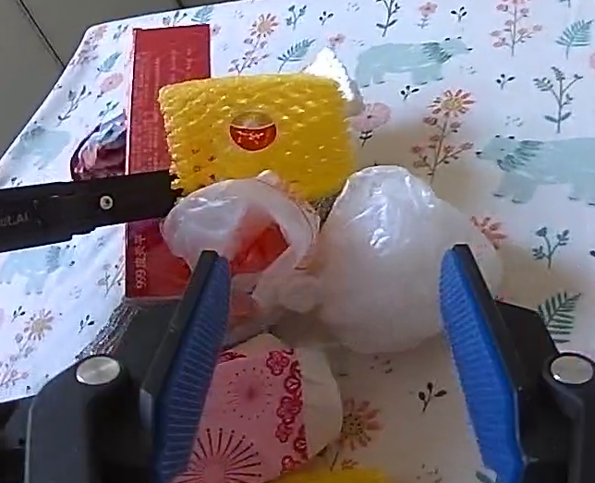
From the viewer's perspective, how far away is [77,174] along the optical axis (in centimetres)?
30.2

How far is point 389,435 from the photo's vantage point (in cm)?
19.5

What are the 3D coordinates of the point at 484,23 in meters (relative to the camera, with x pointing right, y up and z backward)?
(0.108, 0.122, -0.296)

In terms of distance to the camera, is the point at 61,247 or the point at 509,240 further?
the point at 61,247

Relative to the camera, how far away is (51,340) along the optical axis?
10.96 inches

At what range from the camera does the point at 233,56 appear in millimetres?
372

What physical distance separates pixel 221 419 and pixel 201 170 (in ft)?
0.318

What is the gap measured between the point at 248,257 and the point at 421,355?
7.6 cm

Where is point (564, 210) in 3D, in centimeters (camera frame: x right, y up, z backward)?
(11.0, 0.9, -21.8)

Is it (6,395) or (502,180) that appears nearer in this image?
(502,180)

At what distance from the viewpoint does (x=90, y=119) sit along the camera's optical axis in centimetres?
39.5

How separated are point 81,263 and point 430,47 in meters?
0.234

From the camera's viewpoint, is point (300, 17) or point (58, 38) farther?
point (58, 38)

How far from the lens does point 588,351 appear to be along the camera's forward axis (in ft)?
0.599

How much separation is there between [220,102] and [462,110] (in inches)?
4.90

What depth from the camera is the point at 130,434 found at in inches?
3.01

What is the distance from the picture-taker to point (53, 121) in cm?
41.0

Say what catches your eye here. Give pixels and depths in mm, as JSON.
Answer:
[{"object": "white plastic bag", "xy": [393, 260], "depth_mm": 181}, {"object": "pink patterned packet", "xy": [254, 422], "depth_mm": 178}]
